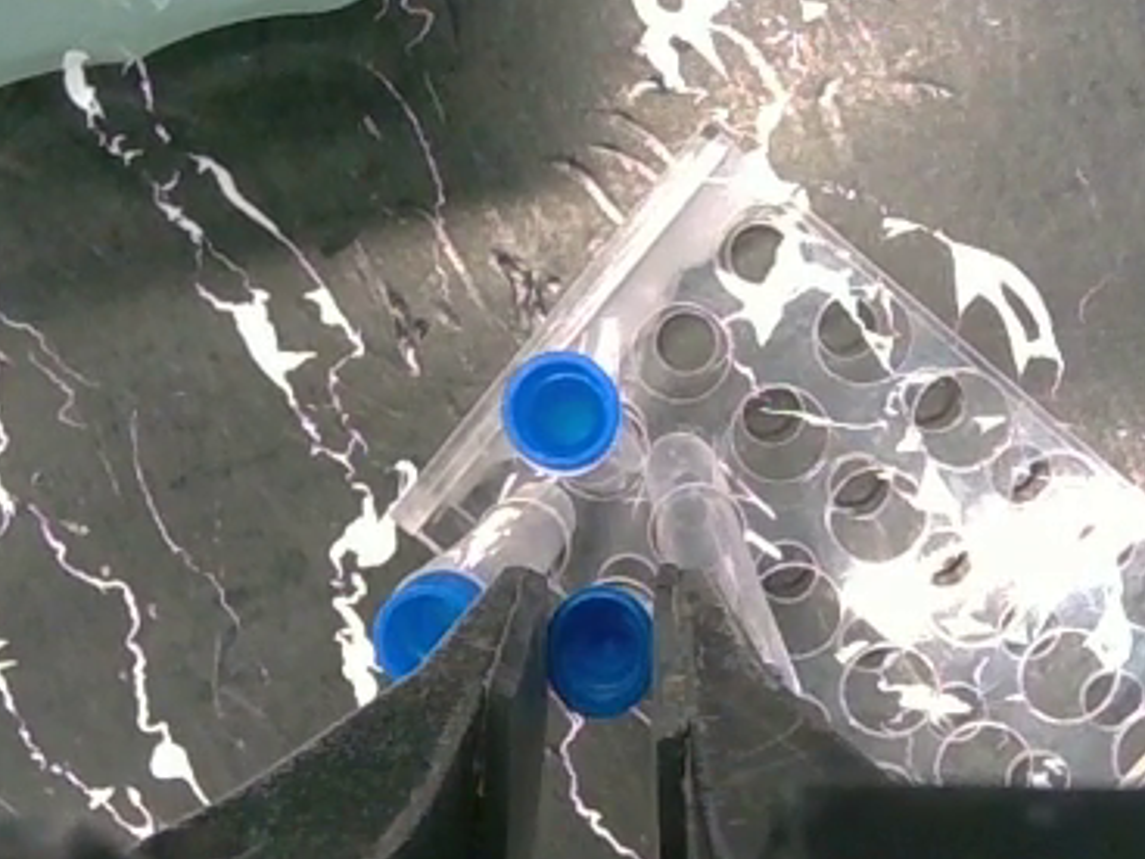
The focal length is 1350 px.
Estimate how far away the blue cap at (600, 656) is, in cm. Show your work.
True size ≈ 1.4 cm
Opposite edges: (600, 586), (600, 717)
Size in the image = 717 − 586 = 131 px
Depth = focal length × true size ÷ size in the image = 1350 × 1.4 ÷ 131 = 14.4 cm
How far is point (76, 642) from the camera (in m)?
0.243
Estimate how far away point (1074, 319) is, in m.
0.229
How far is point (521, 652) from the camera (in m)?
0.129
